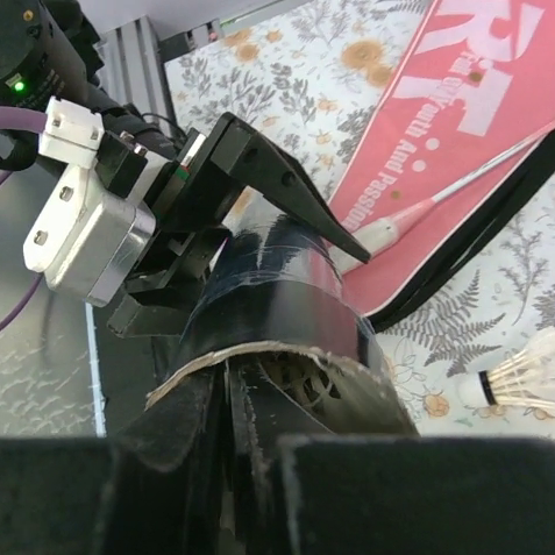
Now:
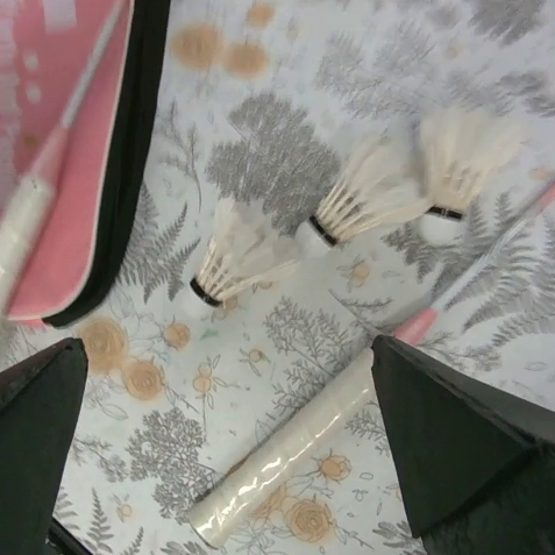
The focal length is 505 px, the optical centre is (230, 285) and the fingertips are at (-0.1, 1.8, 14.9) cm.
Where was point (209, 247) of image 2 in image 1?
[511, 356]
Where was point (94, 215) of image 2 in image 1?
[412, 272]
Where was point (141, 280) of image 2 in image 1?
[431, 347]
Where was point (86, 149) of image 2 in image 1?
[435, 223]
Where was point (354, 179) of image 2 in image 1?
out of view
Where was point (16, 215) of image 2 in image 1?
[364, 239]
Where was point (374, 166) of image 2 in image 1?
out of view
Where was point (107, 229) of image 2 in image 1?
[414, 286]
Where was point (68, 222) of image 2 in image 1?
[391, 262]
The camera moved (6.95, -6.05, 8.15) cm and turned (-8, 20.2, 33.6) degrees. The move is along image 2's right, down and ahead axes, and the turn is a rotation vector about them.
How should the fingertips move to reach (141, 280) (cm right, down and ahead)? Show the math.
In image 1: (431, 347)
Lens distortion: small
Without the rotation = (431, 347) rotated by (8, -20.2, -33.6) degrees = (234, 213)
Disparity in x = 234 - 141 = 93 px
Pixels from centre = 234 - 230 = 4 px
Depth = (focal length * move right - pixels from centre * move ahead) / disparity = (505 * 6.95 - 4 * 8.15) / 93 = (3509.75 - 32.6) / 93 = 3477.15 / 93 = 37.4 cm
Right of the camera = (x - centre x) * depth / focal length = (141 - 230) * 37.4 / 505 = -6.6 cm
Down from the camera = (y - centre y) * depth / focal length = (280 - 285) * 37.4 / 505 = -0.4 cm
Offset = (right, down, depth) - fingertips = (-6.6, -0.4, 37.4) - (-0.1, 1.8, 14.9) = (-6.5, -2.2, 22.5) cm
Between the fingers? no
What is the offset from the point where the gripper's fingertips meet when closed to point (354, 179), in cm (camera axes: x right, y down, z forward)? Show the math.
In image 1: out of view, so can't triangulate
Depth ~ 31.3 cm
Right of the camera = (x - centre x) * depth / focal length = (354 - 230) * 31.3 / 505 = 7.7 cm
Down from the camera = (y - centre y) * depth / focal length = (179 - 285) * 31.3 / 505 = -6.6 cm
Offset = (right, down, depth) - fingertips = (7.7, -6.6, 31.3) - (-0.1, 1.8, 14.9) = (7.8, -8.4, 16.4) cm
Between the fingers? no
